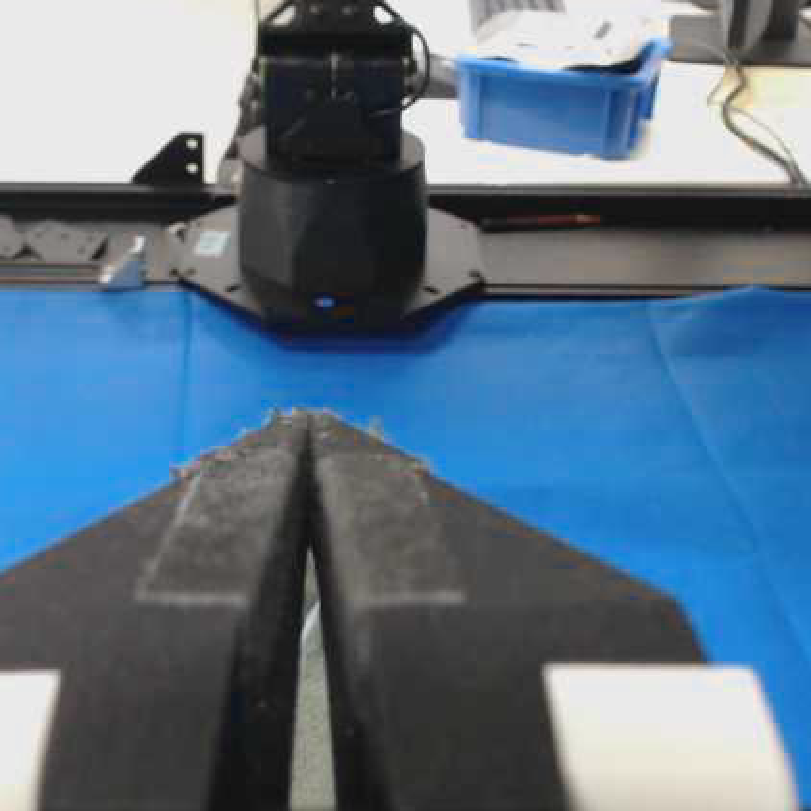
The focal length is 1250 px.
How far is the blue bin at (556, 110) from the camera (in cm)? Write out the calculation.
Actual size ≈ 18.0 cm
Edge pixels: (461, 115), (655, 98)
Apparent size = sqrt((655 - 461)^2 + (115 - 98)^2) = 195 px
Depth = focal length * actual size / apparent size = 1250 * 18.0 / 195 = 115.4 cm
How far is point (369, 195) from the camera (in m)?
0.759
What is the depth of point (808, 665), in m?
0.538
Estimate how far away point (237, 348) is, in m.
0.769
